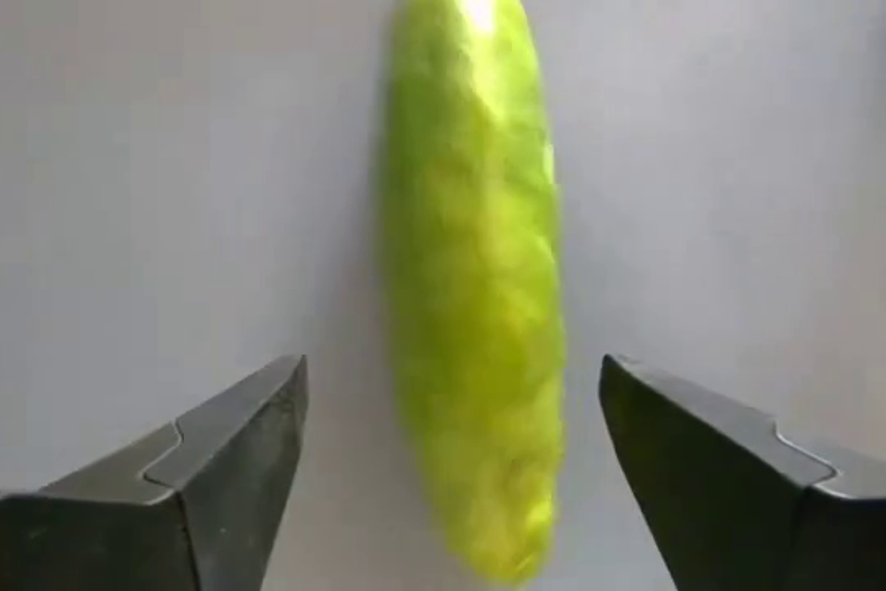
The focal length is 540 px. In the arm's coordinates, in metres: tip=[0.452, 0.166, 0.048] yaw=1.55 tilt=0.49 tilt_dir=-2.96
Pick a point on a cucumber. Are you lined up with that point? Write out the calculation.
Cucumber: at (473, 279)
Spot straight below the gripper: (471, 383)
Offset right in the image ≈ 0.001 m
Offset up in the image ≈ 0.023 m
Image right, in the arm's axes = (cos(yaw), sin(yaw)) = (cos(1.55), sin(1.55)) = (0.021, 1.000)
Image up, in the arm's axes = (-sin(yaw), cos(yaw)) = (-1.000, 0.021)
Move = offset right × image right + offset up × image up = 0.001 × (0.021, 1.000) + 0.023 × (-1.000, 0.021) = (-0.023, 0.001) m
Target = tip + move = (0.452, 0.166) + (-0.023, 0.001) = (0.429, 0.167) m
Distance to move = √((-0.023)² + 0.001²) = 0.023 m
Lined up (within 0.02 m)? 0.023 ≥ 0.02, so no
